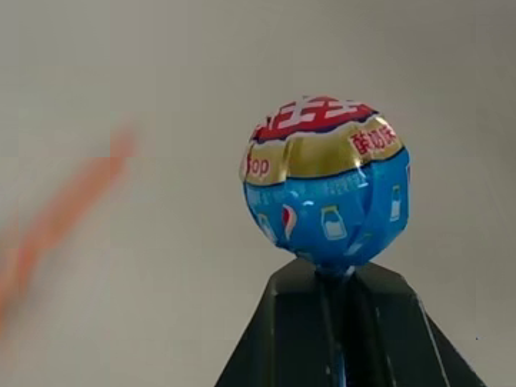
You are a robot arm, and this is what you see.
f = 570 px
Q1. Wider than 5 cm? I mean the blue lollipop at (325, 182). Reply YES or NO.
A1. NO

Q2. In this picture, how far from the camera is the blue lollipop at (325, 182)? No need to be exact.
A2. 8 cm or so.

